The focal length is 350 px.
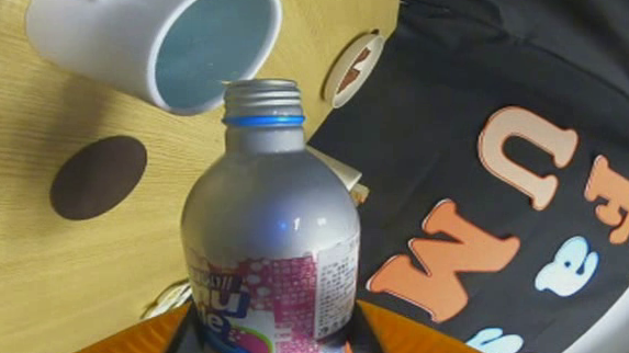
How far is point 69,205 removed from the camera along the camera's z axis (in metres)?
0.224

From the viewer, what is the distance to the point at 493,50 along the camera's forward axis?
826 millimetres

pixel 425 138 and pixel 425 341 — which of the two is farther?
pixel 425 138

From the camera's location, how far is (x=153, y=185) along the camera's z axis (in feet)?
1.053

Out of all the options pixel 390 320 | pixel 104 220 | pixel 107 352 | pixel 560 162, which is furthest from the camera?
pixel 560 162

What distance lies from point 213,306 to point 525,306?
101.6cm

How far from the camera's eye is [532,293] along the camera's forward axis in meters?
0.806

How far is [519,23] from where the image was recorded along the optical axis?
2.529 feet

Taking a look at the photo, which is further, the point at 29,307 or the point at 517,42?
the point at 517,42

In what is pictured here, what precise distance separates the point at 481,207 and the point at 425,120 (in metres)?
0.286

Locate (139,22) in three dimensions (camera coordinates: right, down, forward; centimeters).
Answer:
(-6.2, -6.6, 10.7)

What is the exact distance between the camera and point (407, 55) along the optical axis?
2.728 feet

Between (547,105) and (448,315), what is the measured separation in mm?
695

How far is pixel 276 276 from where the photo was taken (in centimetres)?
10.8

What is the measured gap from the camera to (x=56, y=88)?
0.519 ft

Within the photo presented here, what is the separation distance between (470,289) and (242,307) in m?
0.871

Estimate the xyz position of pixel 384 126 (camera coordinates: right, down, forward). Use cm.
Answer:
(16.8, -13.4, 81.8)
